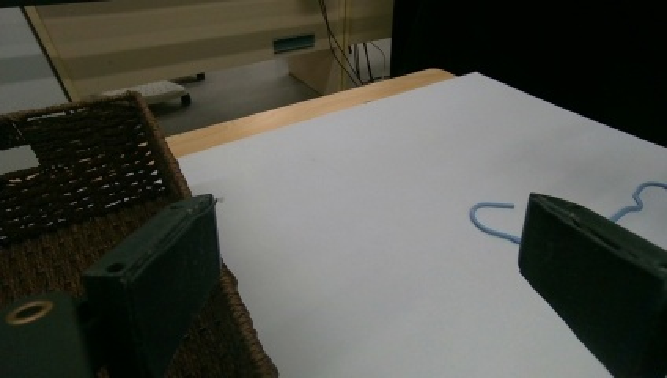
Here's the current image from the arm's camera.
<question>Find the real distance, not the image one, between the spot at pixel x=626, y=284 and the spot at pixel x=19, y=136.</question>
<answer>38.2 cm</answer>
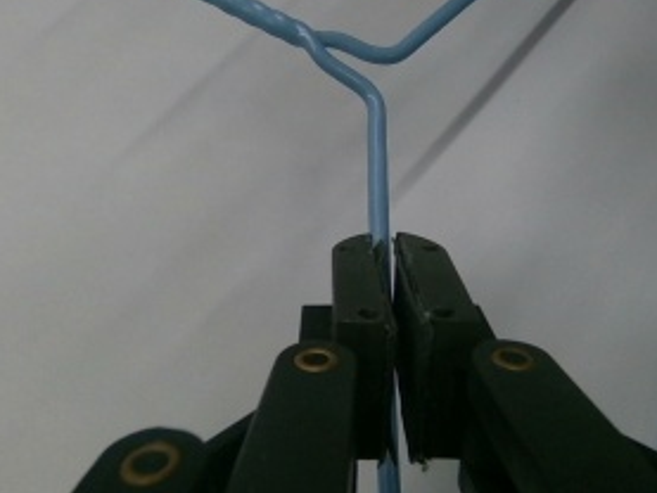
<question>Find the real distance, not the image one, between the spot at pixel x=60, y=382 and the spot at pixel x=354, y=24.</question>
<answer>15.0 cm</answer>
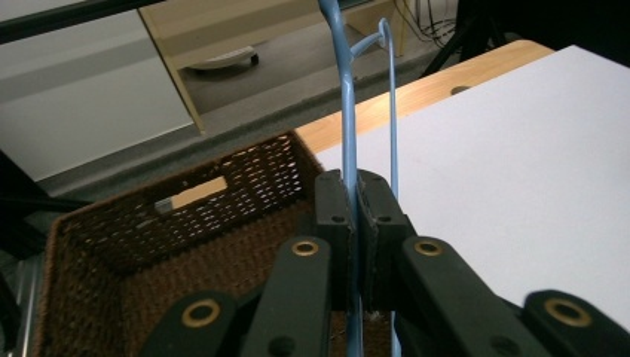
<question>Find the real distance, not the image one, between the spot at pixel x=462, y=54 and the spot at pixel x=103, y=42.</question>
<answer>149.4 cm</answer>
